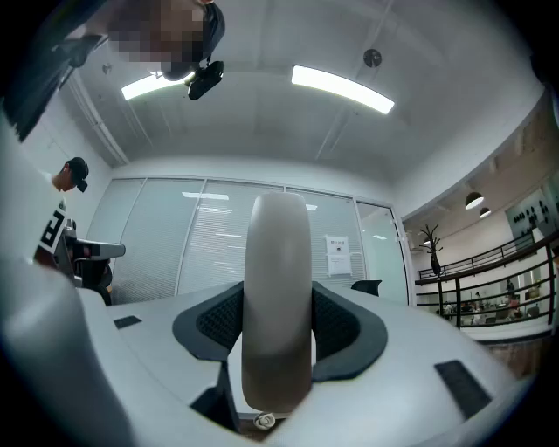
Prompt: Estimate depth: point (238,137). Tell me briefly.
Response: Roughly 2.0 metres from the viewpoint.

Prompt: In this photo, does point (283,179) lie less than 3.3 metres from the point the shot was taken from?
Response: Yes

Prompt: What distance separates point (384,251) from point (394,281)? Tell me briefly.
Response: The distance is about 0.5 metres.

